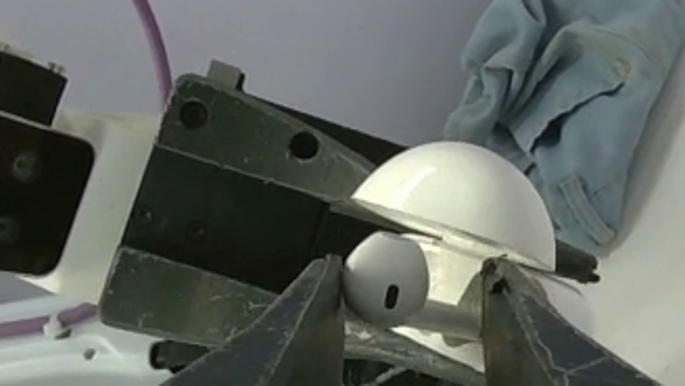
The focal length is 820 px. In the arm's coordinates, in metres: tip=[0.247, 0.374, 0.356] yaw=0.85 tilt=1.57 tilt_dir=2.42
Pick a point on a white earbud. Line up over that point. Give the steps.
White earbud: pixel (385, 268)
Where the gripper would land: (422, 278)
Error right in the picture: about 0.001 m
Error up in the picture: about -0.002 m
Picture right, in the arm's axes = (cos(yaw), sin(yaw)) = (cos(0.85), sin(0.85)) = (0.660, 0.751)
Picture up, in the arm's axes = (-sin(yaw), cos(yaw)) = (-0.751, 0.660)
Move = error right * picture right + error up * picture up = 0.001 * (0.660, 0.751) + (-0.002) * (-0.751, 0.660) = (0.002, -0.001) m
Goal = tip + move = (0.247, 0.374) + (0.002, -0.001) = (0.249, 0.373) m
Distance to move = sqrt(0.002^2 + (-0.001)^2) = 0.002 m
Already lined up (within 0.02 m)? 0.002 < 0.02, so yes
